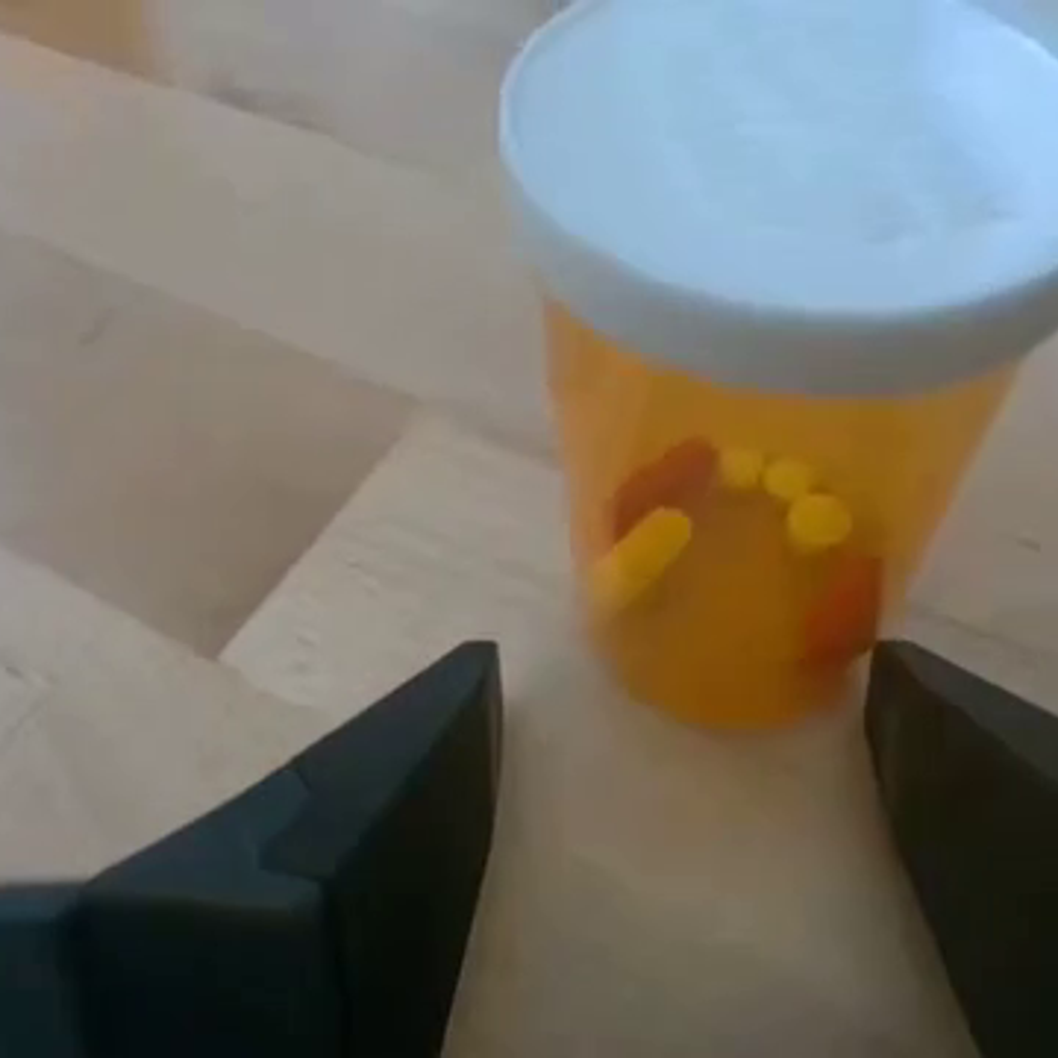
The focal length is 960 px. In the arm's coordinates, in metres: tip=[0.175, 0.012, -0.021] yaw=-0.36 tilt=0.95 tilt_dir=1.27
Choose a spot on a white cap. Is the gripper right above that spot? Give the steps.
White cap: at (824, 174)
Spot straight below the gripper: (706, 690)
Offset right in the picture ~ 0.008 m
Offset up in the picture ~ 0.012 m
Picture right, in the arm's axes = (cos(yaw), sin(yaw)) = (cos(-0.36), sin(-0.36)) = (0.936, -0.352)
Picture up, in the arm's axes = (-sin(yaw), cos(yaw)) = (0.352, 0.936)
Move = offset right * picture right + offset up * picture up = 0.008 * (0.936, -0.352) + 0.012 * (0.352, 0.936) = (0.012, 0.008) m
Goal = tip + move = (0.175, 0.012) + (0.012, 0.008) = (0.187, 0.020) m
Distance to move = sqrt(0.012**2 + 0.008**2) = 0.014 m
Lined up (within 0.02 m)? 0.014 < 0.02, so yes
